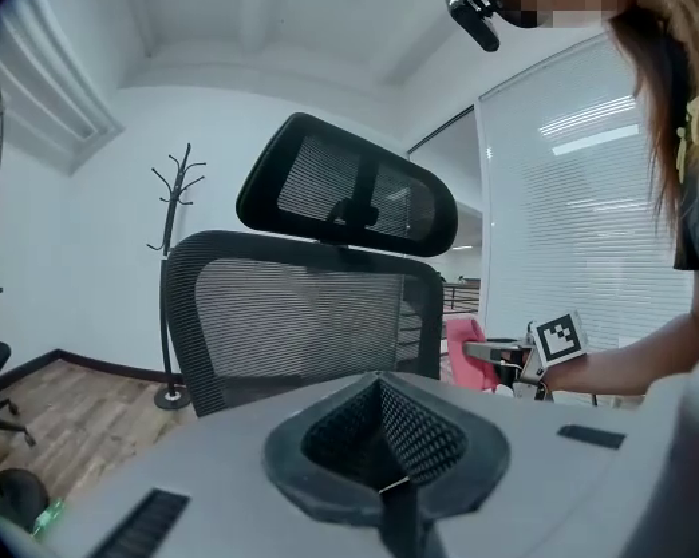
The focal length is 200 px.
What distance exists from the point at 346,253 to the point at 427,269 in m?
0.209

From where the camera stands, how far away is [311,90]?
1.535 meters

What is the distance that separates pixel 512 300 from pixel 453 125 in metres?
1.494

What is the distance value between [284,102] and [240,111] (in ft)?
1.347

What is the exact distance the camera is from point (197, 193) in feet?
4.061

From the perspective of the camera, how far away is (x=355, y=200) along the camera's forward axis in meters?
0.315

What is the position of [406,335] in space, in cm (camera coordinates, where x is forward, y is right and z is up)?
(42.0, 12.2, -12.4)

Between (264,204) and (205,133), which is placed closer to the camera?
(264,204)

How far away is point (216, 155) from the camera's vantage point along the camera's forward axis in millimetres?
1273

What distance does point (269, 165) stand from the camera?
220mm

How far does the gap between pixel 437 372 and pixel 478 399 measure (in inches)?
17.15

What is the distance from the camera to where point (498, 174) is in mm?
918

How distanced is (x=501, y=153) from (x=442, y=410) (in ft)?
4.756

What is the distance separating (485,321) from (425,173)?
1.042m

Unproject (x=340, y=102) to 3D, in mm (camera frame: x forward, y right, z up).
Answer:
(1645, -138, 1797)

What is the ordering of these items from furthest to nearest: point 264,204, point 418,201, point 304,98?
point 304,98 > point 418,201 > point 264,204

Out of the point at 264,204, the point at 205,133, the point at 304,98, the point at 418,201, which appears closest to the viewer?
the point at 264,204

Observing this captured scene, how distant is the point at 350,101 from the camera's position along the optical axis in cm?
168.1

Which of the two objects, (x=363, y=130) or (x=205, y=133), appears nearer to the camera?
(x=205, y=133)

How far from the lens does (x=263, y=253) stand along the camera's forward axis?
31.2 cm

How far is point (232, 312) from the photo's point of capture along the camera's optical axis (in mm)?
280

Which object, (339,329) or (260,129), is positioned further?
(260,129)

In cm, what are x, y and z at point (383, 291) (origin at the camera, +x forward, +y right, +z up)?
(41.6, 7.1, -2.6)
